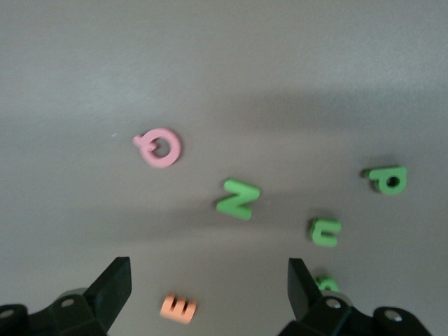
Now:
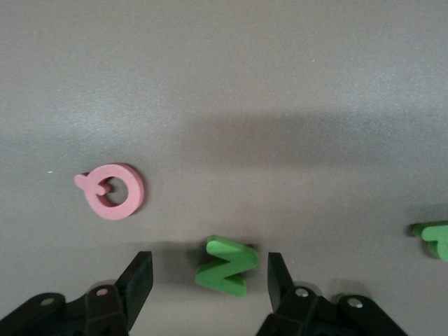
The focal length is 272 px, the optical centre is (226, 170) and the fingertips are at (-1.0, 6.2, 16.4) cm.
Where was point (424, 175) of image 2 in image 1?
[372, 135]
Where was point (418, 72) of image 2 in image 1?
[369, 62]
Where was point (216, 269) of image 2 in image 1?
[231, 200]
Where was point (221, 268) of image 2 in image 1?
[234, 199]
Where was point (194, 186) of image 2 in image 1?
[215, 144]
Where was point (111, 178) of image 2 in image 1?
[158, 138]
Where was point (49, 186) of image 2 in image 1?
[113, 145]
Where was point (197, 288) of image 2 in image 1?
[217, 213]
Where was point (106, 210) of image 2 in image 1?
[154, 161]
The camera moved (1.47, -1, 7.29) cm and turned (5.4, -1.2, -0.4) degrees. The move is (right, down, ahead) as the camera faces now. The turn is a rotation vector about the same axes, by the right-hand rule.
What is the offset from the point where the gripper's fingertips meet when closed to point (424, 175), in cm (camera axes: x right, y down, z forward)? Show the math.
In image 1: (372, 135)
Lens distortion: small
With the camera's turn undone = (372, 135) rotated by (-5.4, 1.2, 0.4) degrees = (378, 162)
Parallax in x = 378 - 424 = -46 px
Pixels from centre = 378 - 226 = 152 px
Depth = (focal length · move right - pixels from centre · move ahead) / parallax = (272 · 1.47 - 152 · 7.29) / (-46) = (399.84 - 1108.08) / (-46) = -708.24 / (-46) = 15.4 cm
Right of the camera ≈ 11.4 cm
Down from the camera ≈ 0.3 cm
Offset = (right, down, depth) - fingertips = (11.4, 0.3, 15.4) - (-1.0, 6.2, 16.4) = (12.4, -5.9, -1.0) cm
Between the fingers? no
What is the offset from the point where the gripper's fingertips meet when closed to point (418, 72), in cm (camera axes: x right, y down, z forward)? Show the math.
In image 1: (369, 62)
Lens distortion: small
With the camera's turn undone = (369, 62) rotated by (-5.4, 1.2, 0.4) degrees = (372, 91)
Parallax in x = 372 - 418 = -46 px
Pixels from centre = 372 - 226 = 146 px
Depth = (focal length · move right - pixels from centre · move ahead) / parallax = (272 · 1.47 - 146 · 7.29) / (-46) = (399.84 - 1064.34) / (-46) = -664.5 / (-46) = 14.4 cm
Right of the camera = (x - centre x) · depth / focal length = (418 - 226) · 14.4 / 272 = 10.2 cm
Down from the camera = (y - centre y) · depth / focal length = (72 - 170) · 14.4 / 272 = -5.2 cm
Offset = (right, down, depth) - fingertips = (10.2, -5.2, 14.4) - (-1.0, 6.2, 16.4) = (11.2, -11.4, -2.0) cm
Between the fingers? no
